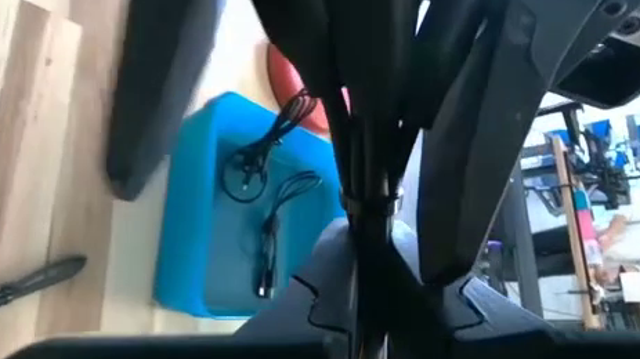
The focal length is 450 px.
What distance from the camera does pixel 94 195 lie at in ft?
1.131

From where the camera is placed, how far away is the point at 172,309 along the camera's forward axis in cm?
38.3

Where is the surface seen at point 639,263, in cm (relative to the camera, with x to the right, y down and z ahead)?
(204.5, 53.5, 281.6)

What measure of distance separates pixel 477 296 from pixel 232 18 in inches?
19.48

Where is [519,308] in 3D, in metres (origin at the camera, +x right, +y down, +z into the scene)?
(0.029, 0.019, 0.065)

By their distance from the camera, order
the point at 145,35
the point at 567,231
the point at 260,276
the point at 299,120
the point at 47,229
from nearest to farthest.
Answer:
the point at 145,35 < the point at 47,229 < the point at 299,120 < the point at 260,276 < the point at 567,231

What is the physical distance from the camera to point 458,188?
0.073 metres

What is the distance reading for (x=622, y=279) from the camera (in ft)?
8.927

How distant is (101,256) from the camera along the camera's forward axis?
34.3cm

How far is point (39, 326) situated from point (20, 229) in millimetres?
65

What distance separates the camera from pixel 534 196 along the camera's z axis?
3128 mm

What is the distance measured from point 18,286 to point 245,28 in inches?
13.75

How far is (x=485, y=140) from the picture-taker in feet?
0.243

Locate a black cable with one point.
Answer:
(253, 162)

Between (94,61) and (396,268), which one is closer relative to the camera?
(396,268)

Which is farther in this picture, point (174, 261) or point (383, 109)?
point (174, 261)

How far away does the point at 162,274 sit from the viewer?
0.368m
